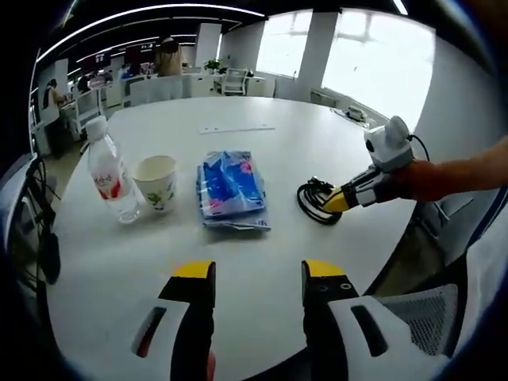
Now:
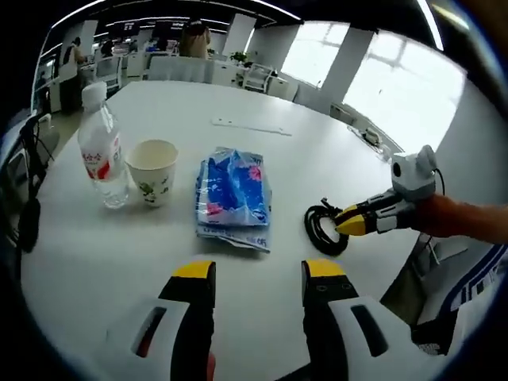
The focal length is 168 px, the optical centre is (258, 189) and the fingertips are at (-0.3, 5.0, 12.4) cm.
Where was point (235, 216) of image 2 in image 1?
[234, 205]
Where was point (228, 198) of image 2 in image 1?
[226, 192]
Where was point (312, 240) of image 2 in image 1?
[307, 214]
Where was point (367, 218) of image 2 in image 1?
[347, 194]
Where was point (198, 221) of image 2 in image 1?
[204, 216]
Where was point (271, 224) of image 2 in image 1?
[268, 206]
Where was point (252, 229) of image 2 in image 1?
[252, 214]
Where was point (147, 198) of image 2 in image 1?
[156, 206]
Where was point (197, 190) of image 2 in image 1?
[198, 192]
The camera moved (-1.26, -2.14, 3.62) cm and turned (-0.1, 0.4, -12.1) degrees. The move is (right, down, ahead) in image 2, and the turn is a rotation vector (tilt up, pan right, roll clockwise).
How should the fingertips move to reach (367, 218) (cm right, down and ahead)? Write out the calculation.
Match in image 1: (347, 194)
Lens distortion: too large to triangulate
Depth by eye ~ 20.2 cm
Right of the camera ~ 15.7 cm
Down from the camera ~ 4.2 cm
Offset = (right, down, depth) - fingertips = (15.7, 4.2, 20.2) - (-0.3, 5.0, 12.4) = (16.0, -0.8, 7.8) cm
Between the fingers? no
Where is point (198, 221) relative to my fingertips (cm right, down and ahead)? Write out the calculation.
Match in image 1: (204, 216)
Lens distortion: too large to triangulate
Depth by eye ~ 20.7 cm
Right of the camera ~ -7.8 cm
Down from the camera ~ 4.2 cm
Offset = (right, down, depth) - fingertips = (-7.8, 4.2, 20.7) - (-0.3, 5.0, 12.4) = (-7.5, -0.8, 8.3) cm
Between the fingers? no
